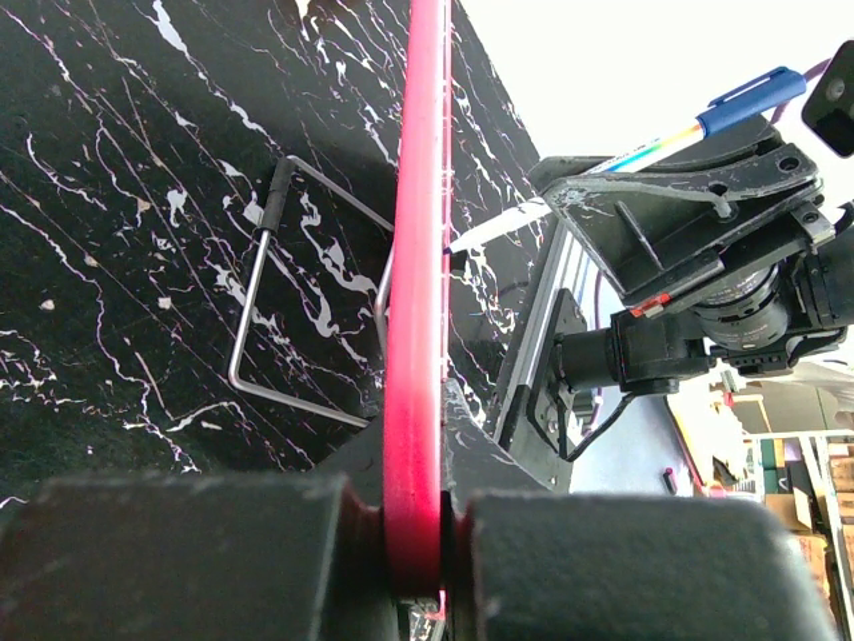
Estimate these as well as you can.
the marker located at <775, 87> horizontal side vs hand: right
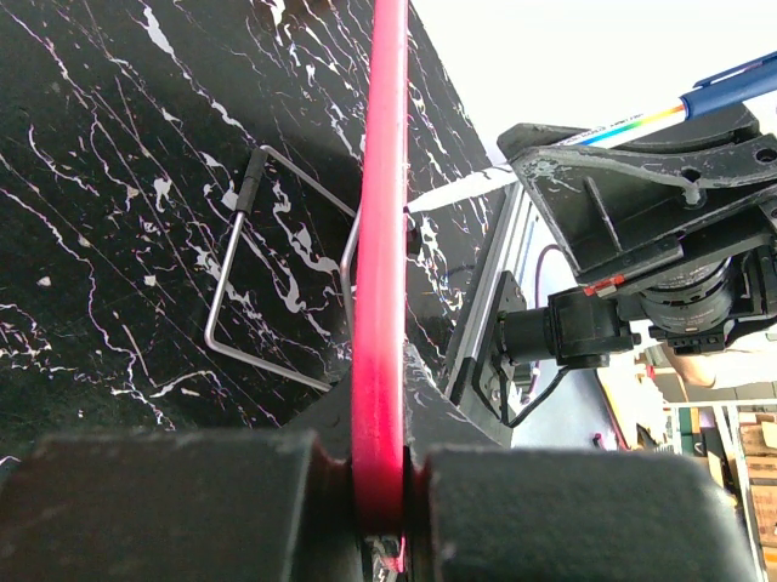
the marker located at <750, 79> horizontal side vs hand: right
